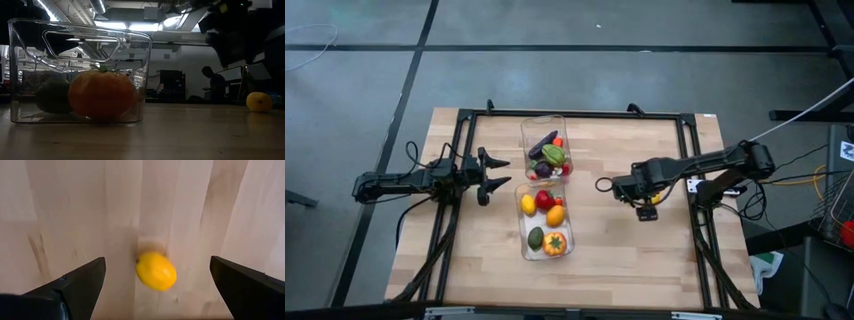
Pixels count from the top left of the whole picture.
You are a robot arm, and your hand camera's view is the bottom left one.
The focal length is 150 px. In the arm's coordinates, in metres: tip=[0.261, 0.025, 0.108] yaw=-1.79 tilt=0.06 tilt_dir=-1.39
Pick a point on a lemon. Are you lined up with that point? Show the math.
Lemon: at (155, 270)
Spot straight below the gripper: (145, 227)
Offset right in the picture ≈ 0.012 m
Offset up in the picture ≈ -0.054 m
Picture right, in the arm's axes = (cos(yaw), sin(yaw)) = (cos(-1.79), sin(-1.79)) = (-0.217, -0.976)
Picture up, in the arm's axes = (-sin(yaw), cos(yaw)) = (0.976, -0.217)
Move = offset right * picture right + offset up * picture up = 0.012 * (-0.217, -0.976) + (-0.054) * (0.976, -0.217) = (-0.055, 0.000) m
Target = tip + move = (0.261, 0.025) + (-0.055, 0.000) = (0.206, 0.025) m
Distance to move = sqrt((-0.055)^2 + 0.000^2) = 0.055 m
Lined up (within 0.02 m)? 0.055 >= 0.02, so no
